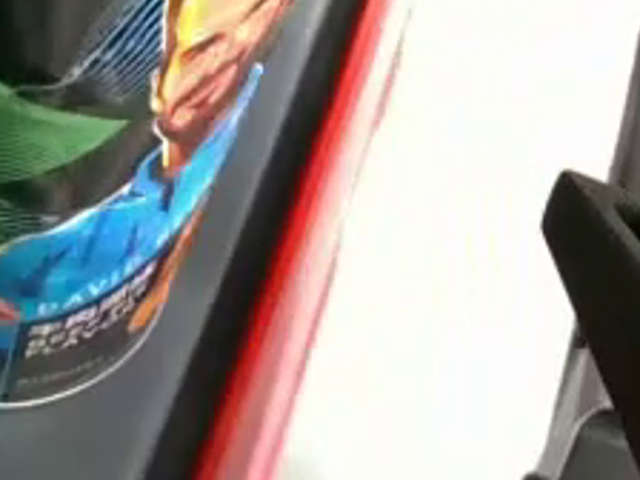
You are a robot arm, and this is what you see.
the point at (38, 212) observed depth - 10.9cm
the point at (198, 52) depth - 9.7cm
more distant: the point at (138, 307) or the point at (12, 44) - the point at (138, 307)
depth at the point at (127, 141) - 10.4cm
